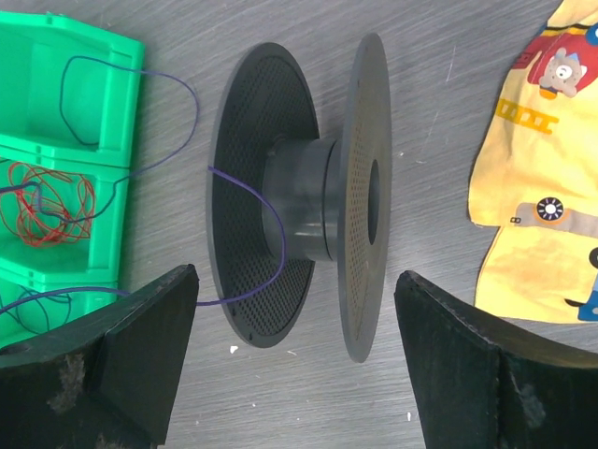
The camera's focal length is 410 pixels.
**Question:** In the picture, is moving to the yellow cloth at pixel (586, 184) from the centre a move away from or towards the left edge?
Options: away from | towards
**Answer:** away from

**Question:** If the yellow cloth at pixel (586, 184) were knocked straight sideways toward the farther of the photo's left and right edges, which edge would it head for, right or left?
Options: left | right
**Answer:** left

